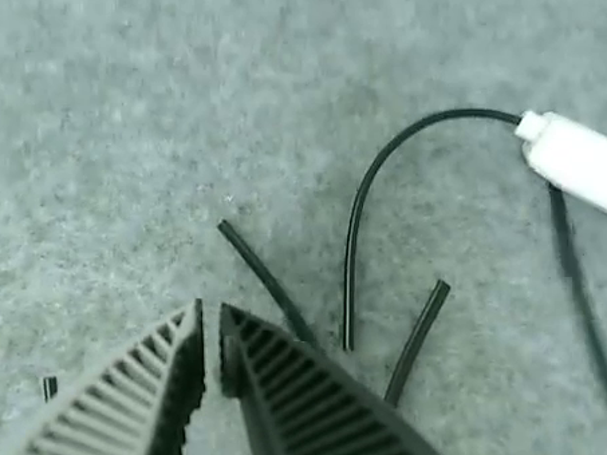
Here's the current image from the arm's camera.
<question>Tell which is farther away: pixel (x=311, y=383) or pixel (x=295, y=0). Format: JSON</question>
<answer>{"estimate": "pixel (x=295, y=0)"}</answer>
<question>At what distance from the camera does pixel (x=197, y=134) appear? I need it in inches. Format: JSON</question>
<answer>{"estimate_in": 8.1}</answer>
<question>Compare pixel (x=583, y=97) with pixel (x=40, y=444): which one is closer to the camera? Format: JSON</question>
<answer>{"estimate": "pixel (x=40, y=444)"}</answer>
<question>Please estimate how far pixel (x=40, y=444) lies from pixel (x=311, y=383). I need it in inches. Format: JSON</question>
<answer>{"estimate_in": 1.6}</answer>
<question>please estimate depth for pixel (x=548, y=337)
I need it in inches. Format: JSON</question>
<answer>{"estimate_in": 8.1}</answer>
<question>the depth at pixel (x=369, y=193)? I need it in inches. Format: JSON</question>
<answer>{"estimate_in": 8.2}</answer>
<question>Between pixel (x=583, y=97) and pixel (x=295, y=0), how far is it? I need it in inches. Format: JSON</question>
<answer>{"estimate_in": 4.4}</answer>
